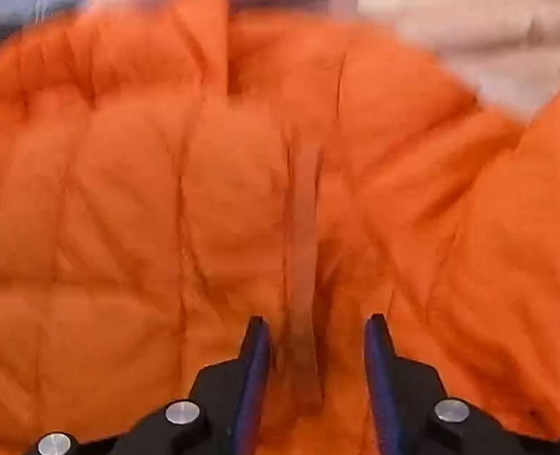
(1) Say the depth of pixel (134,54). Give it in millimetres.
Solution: 211
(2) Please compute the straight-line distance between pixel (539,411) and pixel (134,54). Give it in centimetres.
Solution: 23.7
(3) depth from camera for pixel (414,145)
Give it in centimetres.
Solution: 18.1
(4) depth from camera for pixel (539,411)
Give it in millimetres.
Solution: 105
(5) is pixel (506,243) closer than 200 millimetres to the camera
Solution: Yes.
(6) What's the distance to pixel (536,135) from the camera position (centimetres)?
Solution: 14.8
